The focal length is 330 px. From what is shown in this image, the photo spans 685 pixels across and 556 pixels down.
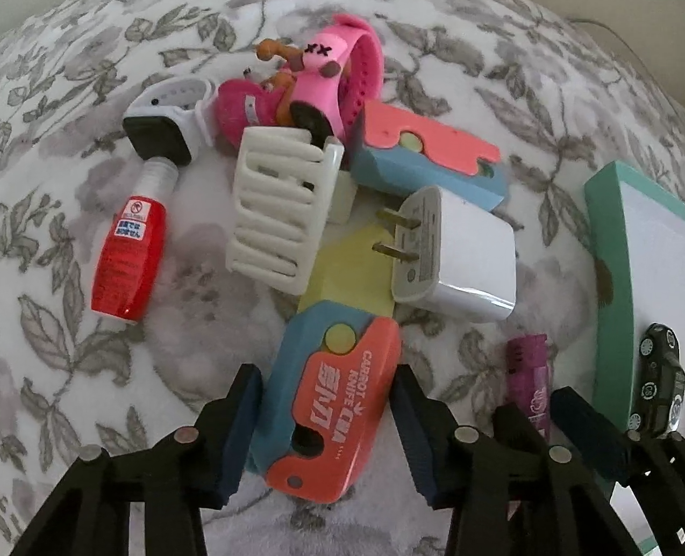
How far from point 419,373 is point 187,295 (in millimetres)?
101

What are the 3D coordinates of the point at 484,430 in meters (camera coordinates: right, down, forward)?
(0.062, 0.065, 0.123)

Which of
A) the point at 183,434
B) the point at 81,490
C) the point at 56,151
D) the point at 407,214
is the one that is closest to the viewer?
the point at 81,490

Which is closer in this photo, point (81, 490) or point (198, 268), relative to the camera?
point (81, 490)

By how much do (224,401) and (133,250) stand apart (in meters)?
0.072

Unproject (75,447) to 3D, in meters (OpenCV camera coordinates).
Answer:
(-0.128, 0.081, 0.104)

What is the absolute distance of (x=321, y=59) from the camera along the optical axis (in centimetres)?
9.1

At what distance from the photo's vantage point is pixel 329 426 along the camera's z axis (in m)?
0.100

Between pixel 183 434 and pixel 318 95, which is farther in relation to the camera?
pixel 318 95

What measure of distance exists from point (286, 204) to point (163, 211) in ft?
0.224

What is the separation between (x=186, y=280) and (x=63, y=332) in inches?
2.95

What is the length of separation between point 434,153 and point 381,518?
0.151m

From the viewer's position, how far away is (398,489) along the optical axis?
0.115 meters

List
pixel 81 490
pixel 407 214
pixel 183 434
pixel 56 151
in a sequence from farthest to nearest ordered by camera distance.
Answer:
1. pixel 56 151
2. pixel 407 214
3. pixel 183 434
4. pixel 81 490

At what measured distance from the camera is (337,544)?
0.106 metres

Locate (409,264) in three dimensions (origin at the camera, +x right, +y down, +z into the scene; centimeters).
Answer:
(2.3, -0.5, 11.3)

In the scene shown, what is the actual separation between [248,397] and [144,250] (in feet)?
0.238

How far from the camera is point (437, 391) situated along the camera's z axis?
126mm

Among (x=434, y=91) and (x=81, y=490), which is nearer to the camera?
(x=81, y=490)

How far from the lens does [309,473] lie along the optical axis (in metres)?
0.096

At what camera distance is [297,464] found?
96 millimetres

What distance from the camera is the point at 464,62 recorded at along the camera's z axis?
17.2 centimetres

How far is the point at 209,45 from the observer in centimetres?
16.6
